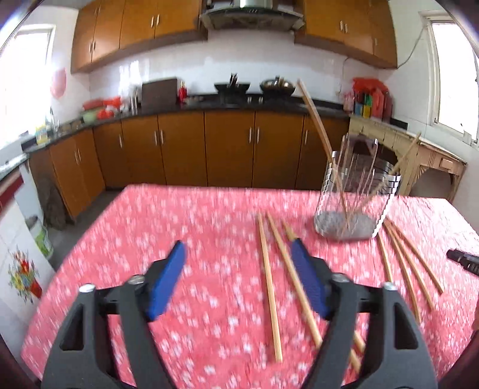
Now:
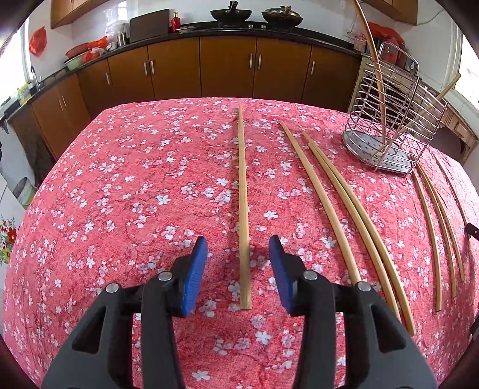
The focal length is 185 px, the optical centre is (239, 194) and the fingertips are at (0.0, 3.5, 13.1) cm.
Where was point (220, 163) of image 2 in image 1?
[223, 250]
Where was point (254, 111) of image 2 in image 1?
[248, 203]
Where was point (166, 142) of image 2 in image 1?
[185, 229]
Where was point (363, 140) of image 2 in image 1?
[330, 219]
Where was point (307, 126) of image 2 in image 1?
[287, 214]
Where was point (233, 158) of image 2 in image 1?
[232, 246]
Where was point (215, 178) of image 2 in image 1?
[221, 262]
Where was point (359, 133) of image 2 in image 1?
[329, 213]
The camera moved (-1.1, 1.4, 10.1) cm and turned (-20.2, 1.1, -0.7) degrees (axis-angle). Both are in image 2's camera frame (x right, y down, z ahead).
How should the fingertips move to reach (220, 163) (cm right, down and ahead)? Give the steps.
In image 1: (223, 250)
Lens distortion: too large to triangulate
Estimated depth ≈ 18.2 cm
Right of the camera = (x − centre x) × depth ÷ focal length = (220 − 239) × 18.2 ÷ 185 = -1.9 cm
Down from the camera = (y − centre y) × depth ÷ focal length = (163 − 194) × 18.2 ÷ 185 = -3.0 cm
From the fingertips = (right, down, depth) − fingertips = (-1.9, -3.0, 18.2) − (0.0, 3.5, 13.1) = (-1.9, -6.5, 5.1) cm
Between the fingers? no
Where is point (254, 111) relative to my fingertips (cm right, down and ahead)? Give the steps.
In image 1: (248, 203)
Lens distortion: too large to triangulate
Estimated depth ≈ 25.9 cm
Right of the camera ≈ 2.3 cm
Down from the camera ≈ -12.5 cm
From the fingertips = (right, down, depth) − fingertips = (2.3, -12.5, 25.9) − (0.0, 3.5, 13.1) = (2.3, -16.0, 12.8) cm
Between the fingers? no
